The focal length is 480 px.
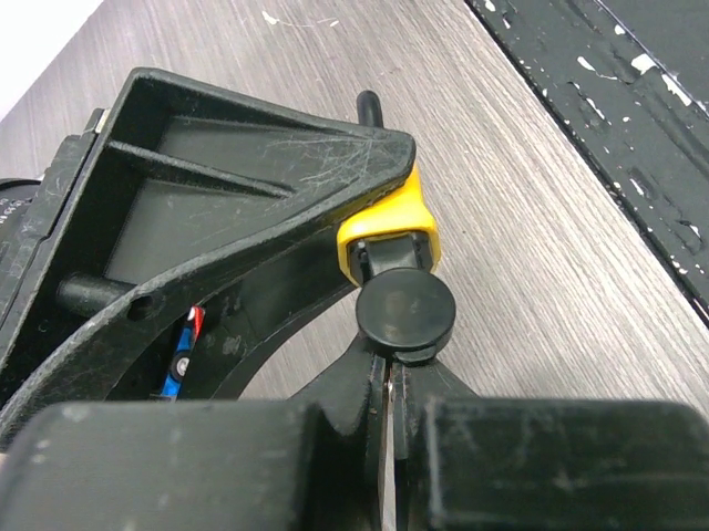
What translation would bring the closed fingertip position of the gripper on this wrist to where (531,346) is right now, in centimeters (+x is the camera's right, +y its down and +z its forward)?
(9.6, 3.0, 13.0)

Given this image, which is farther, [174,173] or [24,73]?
[24,73]

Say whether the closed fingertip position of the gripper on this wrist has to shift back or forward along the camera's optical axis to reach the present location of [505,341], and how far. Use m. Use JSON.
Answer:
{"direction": "forward", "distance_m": 0.140}

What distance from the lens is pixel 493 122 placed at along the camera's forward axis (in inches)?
12.69

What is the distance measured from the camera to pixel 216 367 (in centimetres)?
17.7

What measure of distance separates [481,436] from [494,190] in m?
0.299

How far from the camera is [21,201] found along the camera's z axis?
159mm

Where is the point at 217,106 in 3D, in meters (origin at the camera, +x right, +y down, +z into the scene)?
(-0.038, -0.044, 0.137)

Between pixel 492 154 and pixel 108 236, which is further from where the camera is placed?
pixel 492 154

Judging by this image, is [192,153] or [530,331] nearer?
[192,153]

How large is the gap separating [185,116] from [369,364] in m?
0.094

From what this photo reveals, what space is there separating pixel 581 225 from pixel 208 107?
225mm

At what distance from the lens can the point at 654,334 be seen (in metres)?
0.244

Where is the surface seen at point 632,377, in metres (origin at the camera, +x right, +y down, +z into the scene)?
(0.151, 0.061, 0.246)

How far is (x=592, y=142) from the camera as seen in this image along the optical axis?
0.926 ft

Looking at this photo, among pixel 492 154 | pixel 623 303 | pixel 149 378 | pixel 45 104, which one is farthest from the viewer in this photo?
pixel 45 104

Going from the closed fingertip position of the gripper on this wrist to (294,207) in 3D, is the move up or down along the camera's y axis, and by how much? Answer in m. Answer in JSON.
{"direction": "up", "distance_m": 0.034}

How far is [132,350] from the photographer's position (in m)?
0.127

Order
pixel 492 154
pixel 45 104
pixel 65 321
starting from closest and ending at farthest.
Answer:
pixel 65 321
pixel 492 154
pixel 45 104

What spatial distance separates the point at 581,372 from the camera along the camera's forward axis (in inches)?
10.29

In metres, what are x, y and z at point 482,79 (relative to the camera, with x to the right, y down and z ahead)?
(0.092, -0.133, 0.334)

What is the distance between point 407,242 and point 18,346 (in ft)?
0.310

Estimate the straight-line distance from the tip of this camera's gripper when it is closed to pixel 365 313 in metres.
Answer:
0.039

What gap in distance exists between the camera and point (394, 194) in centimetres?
13.2

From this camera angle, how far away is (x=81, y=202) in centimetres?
12.5

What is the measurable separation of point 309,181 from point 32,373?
0.081m

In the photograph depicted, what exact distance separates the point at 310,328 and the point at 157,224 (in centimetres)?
24.6
